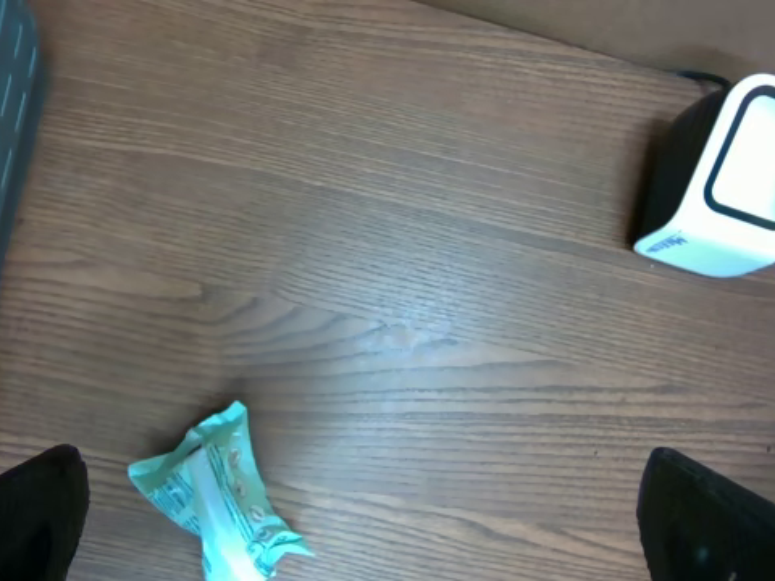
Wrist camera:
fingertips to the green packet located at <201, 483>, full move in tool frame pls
Left by 0.092m, down by 0.168m, forward by 0.160m.
